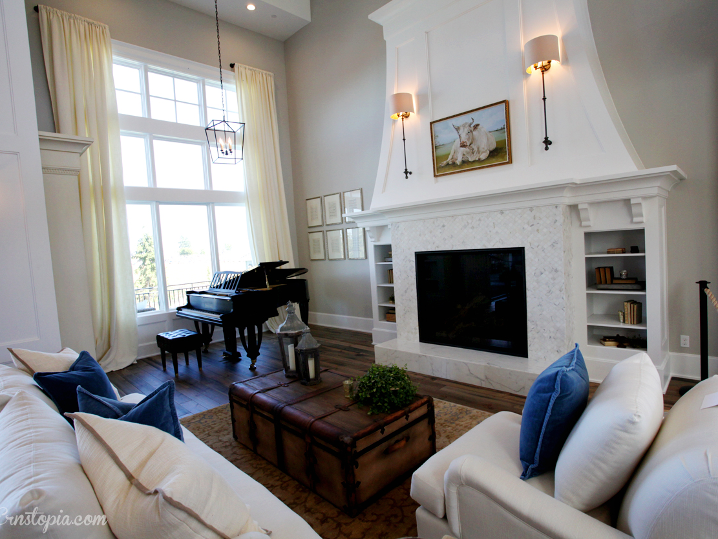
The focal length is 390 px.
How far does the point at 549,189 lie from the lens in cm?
344

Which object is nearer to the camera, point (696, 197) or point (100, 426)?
point (100, 426)

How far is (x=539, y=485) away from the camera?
1.40 metres

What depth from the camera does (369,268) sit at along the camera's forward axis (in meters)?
6.14

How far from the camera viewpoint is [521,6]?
12.2 feet

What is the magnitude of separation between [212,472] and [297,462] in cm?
138

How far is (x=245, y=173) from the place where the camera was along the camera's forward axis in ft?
21.4

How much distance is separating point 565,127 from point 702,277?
1784 millimetres

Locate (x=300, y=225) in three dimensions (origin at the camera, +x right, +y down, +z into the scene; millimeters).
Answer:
(-1069, -806, 7225)

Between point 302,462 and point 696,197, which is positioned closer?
point 302,462

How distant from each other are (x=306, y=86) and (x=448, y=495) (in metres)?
6.91

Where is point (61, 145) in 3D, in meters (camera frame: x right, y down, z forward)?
(-2.88, -1.19, 3.89)

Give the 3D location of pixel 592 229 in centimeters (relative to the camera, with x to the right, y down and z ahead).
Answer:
(214, -37, 353)

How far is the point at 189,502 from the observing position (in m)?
0.90

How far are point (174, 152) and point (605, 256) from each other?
5.86 meters

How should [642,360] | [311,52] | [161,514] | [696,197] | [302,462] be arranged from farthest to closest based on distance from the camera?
1. [311,52]
2. [696,197]
3. [302,462]
4. [642,360]
5. [161,514]

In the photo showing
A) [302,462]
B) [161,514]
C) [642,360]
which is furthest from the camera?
[302,462]

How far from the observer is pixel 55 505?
80 centimetres

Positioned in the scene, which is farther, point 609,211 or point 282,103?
point 282,103

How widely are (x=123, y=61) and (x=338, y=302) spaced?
4644 mm

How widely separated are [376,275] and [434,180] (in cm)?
162

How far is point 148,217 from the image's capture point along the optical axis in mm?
5766

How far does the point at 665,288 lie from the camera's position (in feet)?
11.3
